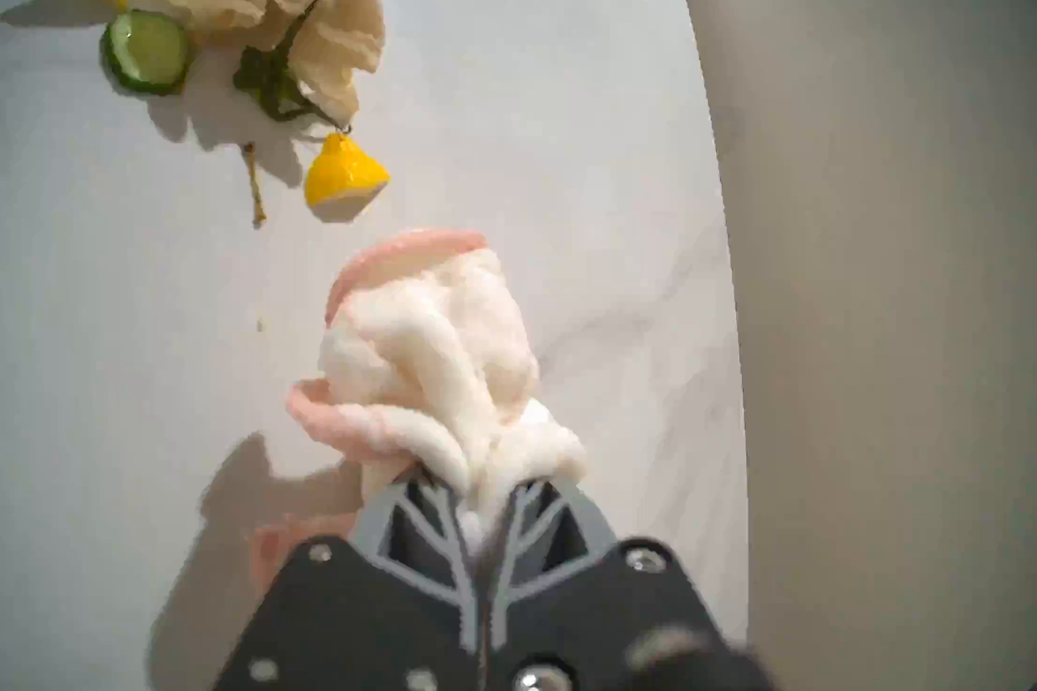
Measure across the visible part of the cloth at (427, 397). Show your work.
Physical size: about 5.1 cm
Edges: (347, 457), (524, 327)
Size in pixels = sqrt((524 - 347)^2 + (457 - 327)^2) = 220 px
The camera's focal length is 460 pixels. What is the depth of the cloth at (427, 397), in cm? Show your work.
Depth = focal length * physical size / size in pixels = 460 * 5.1 / 220 = 10.7 cm
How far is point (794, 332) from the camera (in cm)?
75.3
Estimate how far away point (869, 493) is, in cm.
63.3
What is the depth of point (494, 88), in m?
0.27
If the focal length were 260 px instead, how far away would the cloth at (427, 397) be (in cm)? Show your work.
Depth = focal length * physical size / size in pixels = 260 * 5.1 / 220 = 6.0 cm
